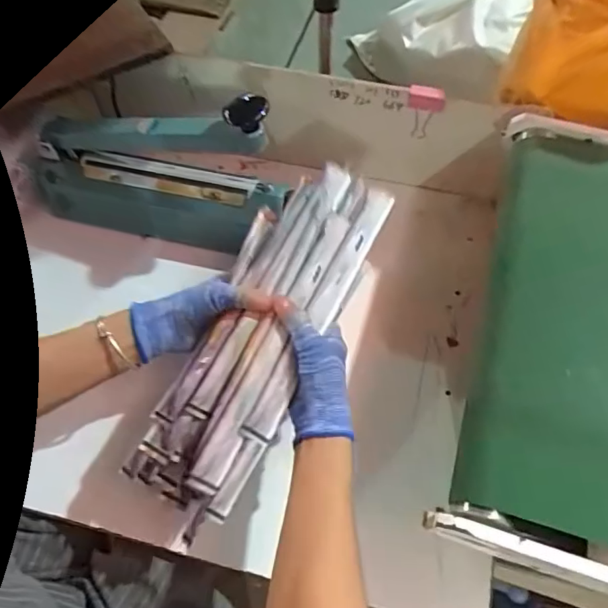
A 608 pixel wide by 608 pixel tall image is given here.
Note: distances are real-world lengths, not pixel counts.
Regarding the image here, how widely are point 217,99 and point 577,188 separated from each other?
1.413 feet

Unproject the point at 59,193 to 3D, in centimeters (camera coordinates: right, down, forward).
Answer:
(-31.3, -14.1, 66.3)

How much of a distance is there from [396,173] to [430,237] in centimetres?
10.2

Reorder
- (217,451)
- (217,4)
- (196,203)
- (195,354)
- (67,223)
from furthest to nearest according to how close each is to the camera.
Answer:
(217,4) → (67,223) → (196,203) → (195,354) → (217,451)

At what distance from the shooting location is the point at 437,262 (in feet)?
2.115

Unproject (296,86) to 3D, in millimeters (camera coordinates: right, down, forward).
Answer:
(-9, -266, 633)

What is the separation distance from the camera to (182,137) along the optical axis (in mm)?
564

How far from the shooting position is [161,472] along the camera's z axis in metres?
0.453

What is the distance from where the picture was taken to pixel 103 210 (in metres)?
0.661

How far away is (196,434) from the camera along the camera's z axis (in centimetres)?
45.1

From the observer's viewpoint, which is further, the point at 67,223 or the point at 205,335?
the point at 67,223

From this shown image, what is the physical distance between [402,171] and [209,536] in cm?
50.0

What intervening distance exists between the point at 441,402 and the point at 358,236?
20.1 cm

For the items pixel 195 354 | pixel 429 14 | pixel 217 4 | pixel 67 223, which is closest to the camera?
pixel 195 354

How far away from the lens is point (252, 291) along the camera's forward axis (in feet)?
1.538

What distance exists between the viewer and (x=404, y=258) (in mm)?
655

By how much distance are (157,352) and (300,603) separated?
9.84 inches

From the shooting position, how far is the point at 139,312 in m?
0.473

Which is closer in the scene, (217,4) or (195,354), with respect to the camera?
(195,354)

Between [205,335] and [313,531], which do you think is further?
[205,335]

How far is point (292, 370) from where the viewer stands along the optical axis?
18.07 inches

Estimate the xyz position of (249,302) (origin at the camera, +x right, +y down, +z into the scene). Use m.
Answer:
(-0.049, -0.002, 0.464)

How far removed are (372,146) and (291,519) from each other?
478mm
